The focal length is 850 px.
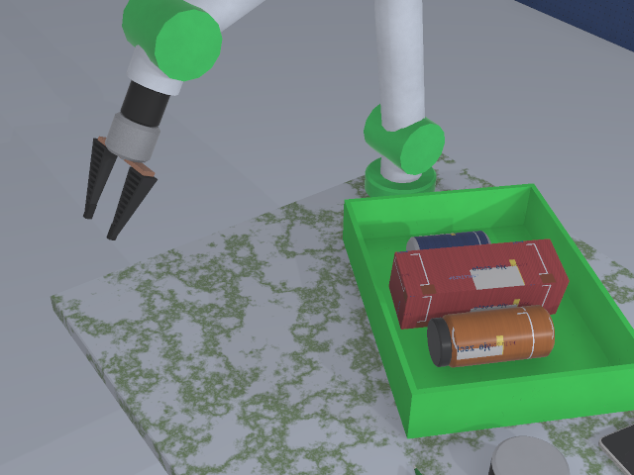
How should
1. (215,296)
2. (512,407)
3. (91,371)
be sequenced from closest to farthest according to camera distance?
(512,407), (215,296), (91,371)

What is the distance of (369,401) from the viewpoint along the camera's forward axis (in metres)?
1.056

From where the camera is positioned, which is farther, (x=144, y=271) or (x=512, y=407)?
(x=144, y=271)

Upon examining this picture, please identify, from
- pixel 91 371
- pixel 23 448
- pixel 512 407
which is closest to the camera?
pixel 512 407

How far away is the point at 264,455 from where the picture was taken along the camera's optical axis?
98.6 centimetres

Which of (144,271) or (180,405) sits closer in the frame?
(180,405)

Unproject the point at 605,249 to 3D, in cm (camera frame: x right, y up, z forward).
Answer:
(83.7, -3.6, 247.1)

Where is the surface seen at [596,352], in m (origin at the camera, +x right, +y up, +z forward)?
(0.369, -0.152, 1.125)

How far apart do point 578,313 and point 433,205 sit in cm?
26.9

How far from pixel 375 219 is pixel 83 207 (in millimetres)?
1541

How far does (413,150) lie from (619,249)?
135.9 cm

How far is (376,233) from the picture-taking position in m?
1.319

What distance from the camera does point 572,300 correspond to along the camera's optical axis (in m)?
1.206

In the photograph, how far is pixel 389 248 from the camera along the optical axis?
4.272ft

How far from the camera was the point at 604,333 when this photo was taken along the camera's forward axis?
3.666 ft

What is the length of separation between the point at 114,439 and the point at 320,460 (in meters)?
1.032

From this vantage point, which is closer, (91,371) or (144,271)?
(144,271)

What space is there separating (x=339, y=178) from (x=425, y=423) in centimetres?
181.3

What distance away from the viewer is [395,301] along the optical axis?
3.704 feet

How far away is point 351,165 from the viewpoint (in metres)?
2.826

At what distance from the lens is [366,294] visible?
117.8cm

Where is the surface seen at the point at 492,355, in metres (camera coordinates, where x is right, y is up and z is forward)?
(0.221, -0.149, 1.071)

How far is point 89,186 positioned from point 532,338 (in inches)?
24.16
